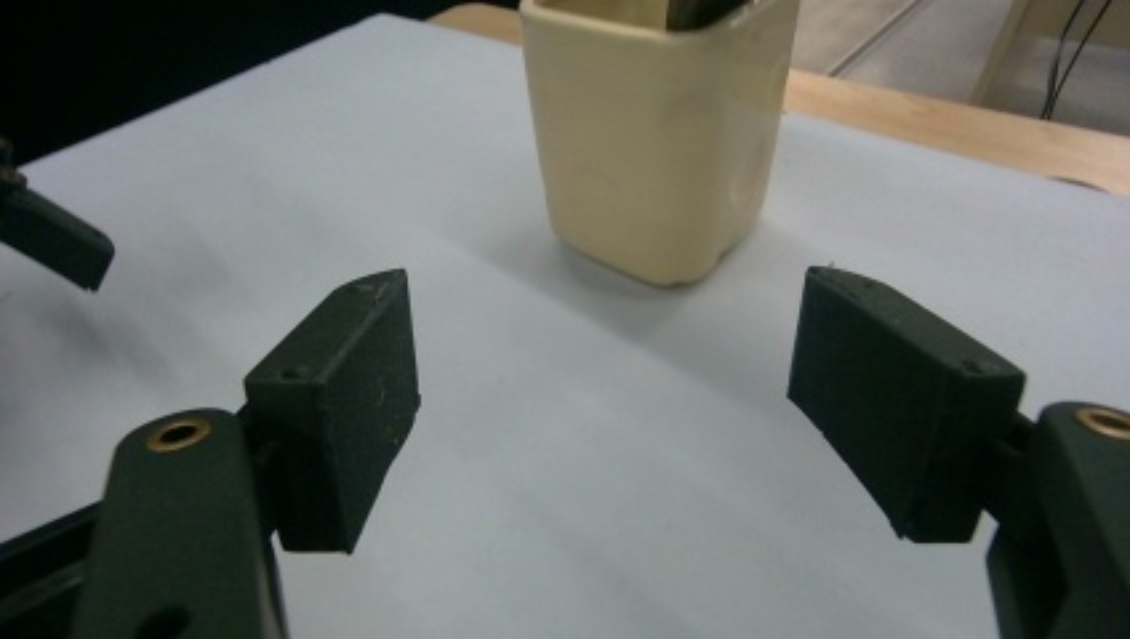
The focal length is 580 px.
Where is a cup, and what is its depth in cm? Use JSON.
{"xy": [659, 147], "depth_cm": 19.9}
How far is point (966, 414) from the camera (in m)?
0.072
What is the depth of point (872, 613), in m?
0.162
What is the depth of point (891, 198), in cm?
28.8
